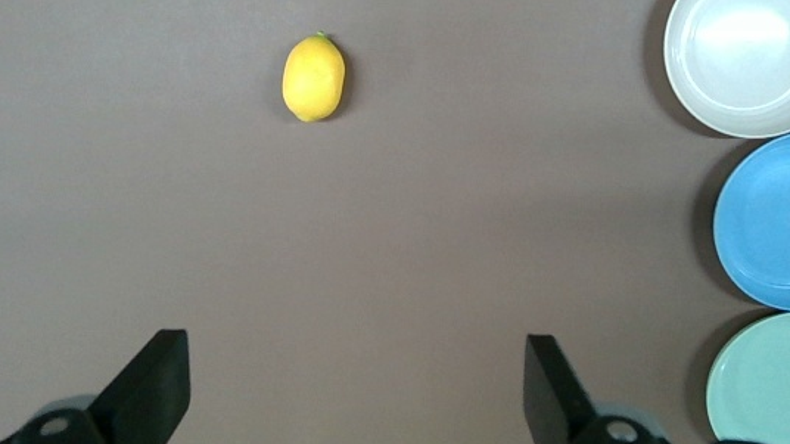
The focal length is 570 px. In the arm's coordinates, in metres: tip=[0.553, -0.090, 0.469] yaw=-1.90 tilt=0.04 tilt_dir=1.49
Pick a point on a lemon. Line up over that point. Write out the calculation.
Lemon: pixel (316, 70)
Where the gripper would land: (401, 161)
Offset right in the picture ~ -0.082 m
Offset up in the picture ~ 0.100 m
Picture right, in the arm's axes = (cos(yaw), sin(yaw)) = (cos(-1.90), sin(-1.90)) = (-0.323, -0.946)
Picture up, in the arm's axes = (-sin(yaw), cos(yaw)) = (0.946, -0.323)
Move = offset right * picture right + offset up * picture up = -0.082 * (-0.323, -0.946) + 0.100 * (0.946, -0.323) = (0.121, 0.045) m
Target = tip + move = (0.553, -0.090) + (0.121, 0.045) = (0.674, -0.045) m
Length of the move = sqrt(0.121**2 + 0.045**2) = 0.129 m
Lined up before the move (within 0.02 m)? 0.129 >= 0.02, so no
